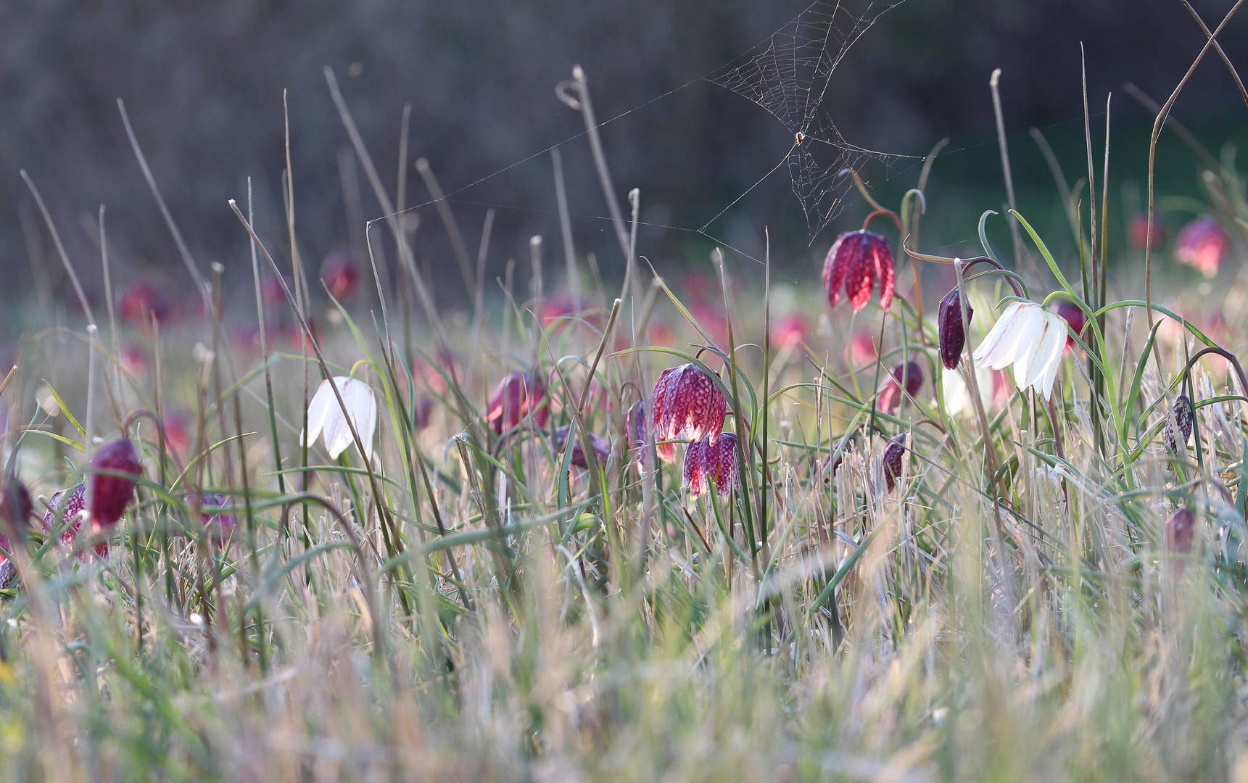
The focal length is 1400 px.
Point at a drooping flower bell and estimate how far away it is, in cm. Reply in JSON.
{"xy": [1026, 346], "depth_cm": 56.7}
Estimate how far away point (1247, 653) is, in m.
0.496
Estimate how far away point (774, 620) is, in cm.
56.3
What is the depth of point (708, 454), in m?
0.587
